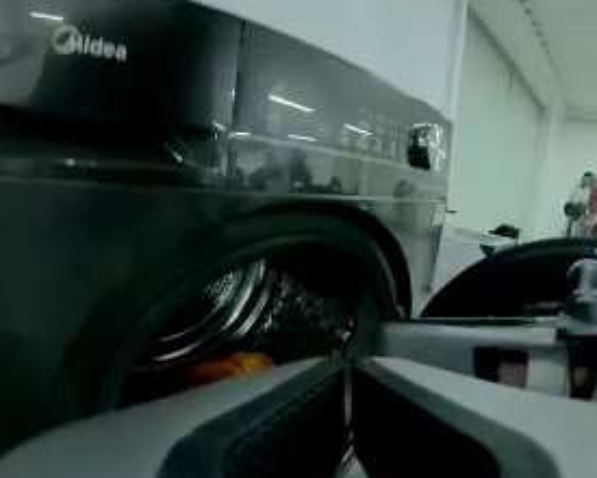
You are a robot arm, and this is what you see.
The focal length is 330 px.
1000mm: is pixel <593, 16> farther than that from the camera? yes
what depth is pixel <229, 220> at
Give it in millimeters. Close to 252mm.
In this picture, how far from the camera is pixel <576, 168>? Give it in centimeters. Depth: 415.8cm.
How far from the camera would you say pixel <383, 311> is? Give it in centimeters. Estimated at 46.5cm.
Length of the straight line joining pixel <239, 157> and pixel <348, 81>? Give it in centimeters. Around 13.3cm.
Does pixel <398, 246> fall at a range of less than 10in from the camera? no
